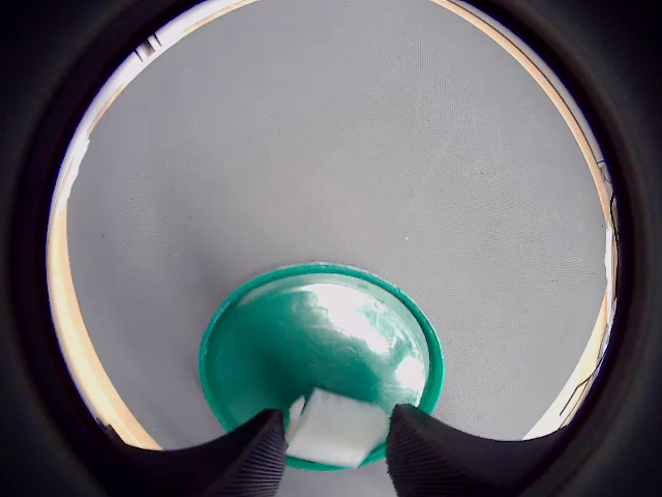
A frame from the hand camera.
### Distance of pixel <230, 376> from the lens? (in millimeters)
89

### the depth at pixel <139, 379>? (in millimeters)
90

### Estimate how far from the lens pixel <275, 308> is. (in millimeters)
90

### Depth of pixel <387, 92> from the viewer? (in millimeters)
99

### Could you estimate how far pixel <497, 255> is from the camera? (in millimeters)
97

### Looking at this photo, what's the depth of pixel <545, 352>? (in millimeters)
96

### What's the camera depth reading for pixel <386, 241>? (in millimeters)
96

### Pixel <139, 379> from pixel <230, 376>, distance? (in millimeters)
61

